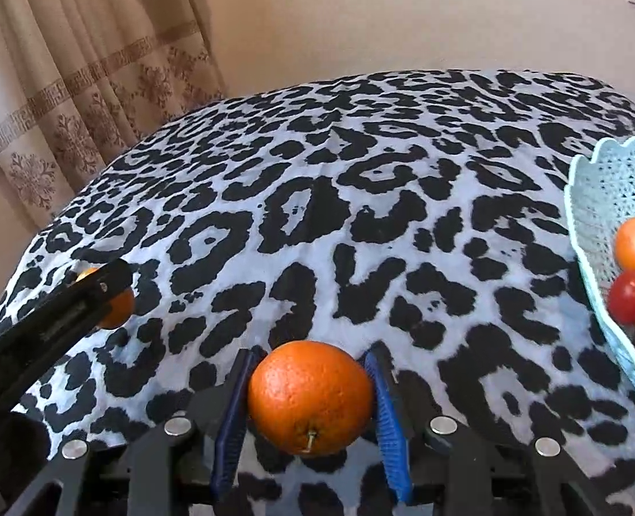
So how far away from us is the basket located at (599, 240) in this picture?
15.6 cm
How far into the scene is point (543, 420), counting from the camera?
12.3 cm
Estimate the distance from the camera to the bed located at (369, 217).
23.7 cm
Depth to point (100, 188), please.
38.2 cm
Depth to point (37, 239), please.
31.8 cm
